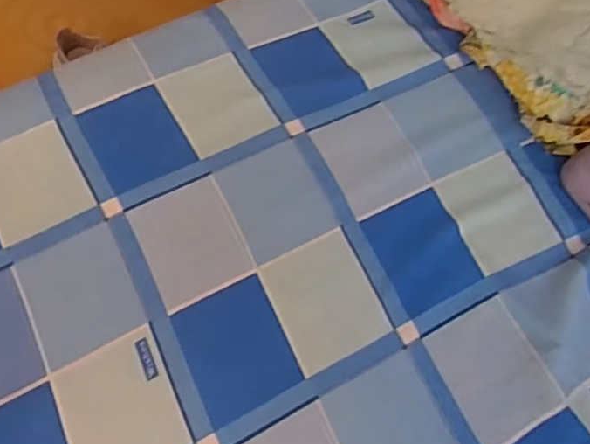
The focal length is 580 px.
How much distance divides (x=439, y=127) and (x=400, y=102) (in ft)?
0.155

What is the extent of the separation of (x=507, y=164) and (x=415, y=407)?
0.813 feet

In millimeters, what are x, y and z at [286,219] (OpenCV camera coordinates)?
(-8, -3, 566)

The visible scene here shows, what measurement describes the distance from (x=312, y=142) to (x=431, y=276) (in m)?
0.169

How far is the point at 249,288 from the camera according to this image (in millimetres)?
530

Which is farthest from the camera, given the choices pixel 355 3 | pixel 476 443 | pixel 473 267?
pixel 355 3

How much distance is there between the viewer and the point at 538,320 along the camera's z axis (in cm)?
53.8

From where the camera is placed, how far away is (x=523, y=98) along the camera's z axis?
0.581 metres

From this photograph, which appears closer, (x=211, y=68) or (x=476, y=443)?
(x=476, y=443)

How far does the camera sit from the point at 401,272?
54.8 centimetres

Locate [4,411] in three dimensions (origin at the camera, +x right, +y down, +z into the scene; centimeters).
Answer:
(-23.5, 15.2, 47.3)

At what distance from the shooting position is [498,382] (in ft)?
1.706

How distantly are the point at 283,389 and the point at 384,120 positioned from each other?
278mm

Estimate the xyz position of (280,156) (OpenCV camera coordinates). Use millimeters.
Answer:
(-15, -66, 572)

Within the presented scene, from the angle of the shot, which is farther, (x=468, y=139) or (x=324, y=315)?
(x=468, y=139)

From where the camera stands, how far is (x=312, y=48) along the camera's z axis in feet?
2.035

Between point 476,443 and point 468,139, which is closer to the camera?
point 476,443

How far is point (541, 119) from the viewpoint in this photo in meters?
0.577

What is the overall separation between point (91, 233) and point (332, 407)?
0.261 metres

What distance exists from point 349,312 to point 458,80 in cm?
27.0

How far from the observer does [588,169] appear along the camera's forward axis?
556 mm

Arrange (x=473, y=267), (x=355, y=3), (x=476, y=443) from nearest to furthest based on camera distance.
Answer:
(x=476, y=443), (x=473, y=267), (x=355, y=3)

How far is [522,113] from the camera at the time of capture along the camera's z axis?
23.10 inches
